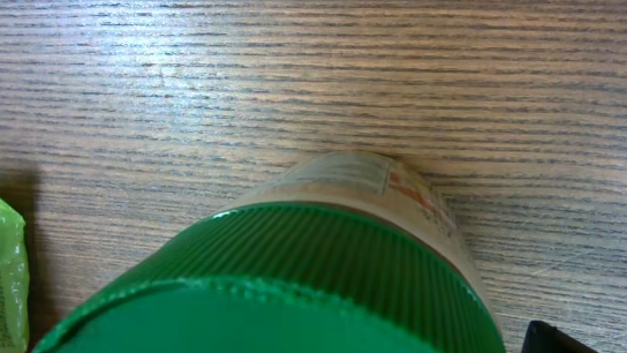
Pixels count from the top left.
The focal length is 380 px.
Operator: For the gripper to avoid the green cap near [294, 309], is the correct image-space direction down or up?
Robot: down
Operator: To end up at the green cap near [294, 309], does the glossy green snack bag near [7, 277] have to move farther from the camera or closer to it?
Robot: closer
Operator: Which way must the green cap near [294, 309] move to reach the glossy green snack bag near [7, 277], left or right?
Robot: left
